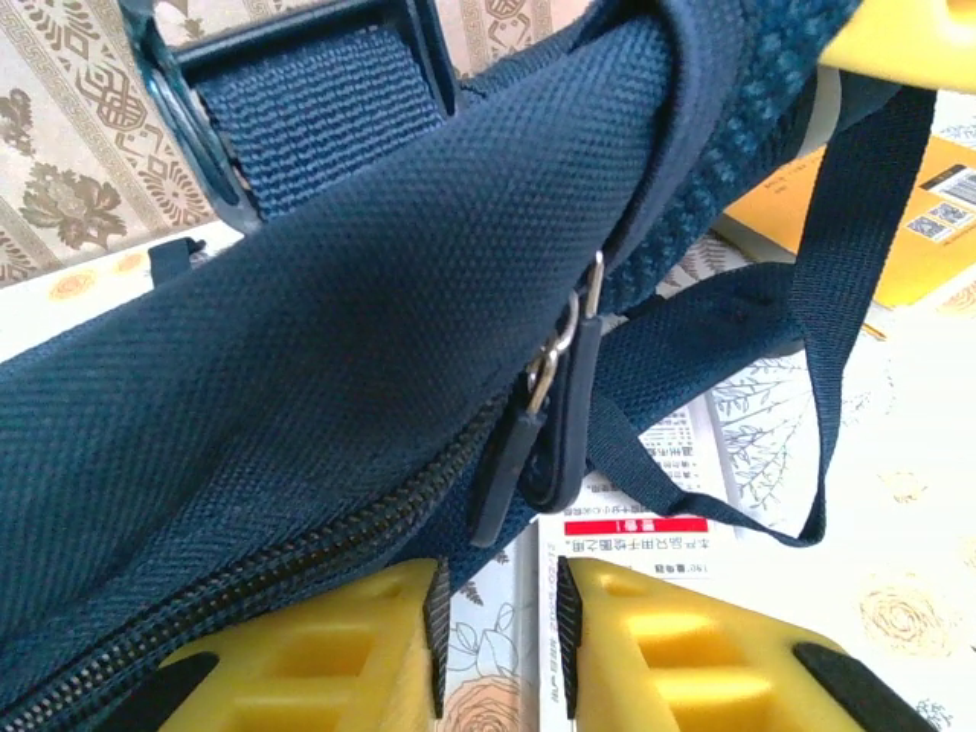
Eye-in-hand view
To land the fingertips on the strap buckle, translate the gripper 3.6 centimeters left, 7.3 centimeters up and 0.0 centimeters forward.
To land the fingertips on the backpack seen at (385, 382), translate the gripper 1.3 centimeters left, 4.3 centimeters up and 1.4 centimeters back.
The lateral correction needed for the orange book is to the right.
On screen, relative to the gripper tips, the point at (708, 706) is lower.
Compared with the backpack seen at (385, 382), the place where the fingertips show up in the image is lower.
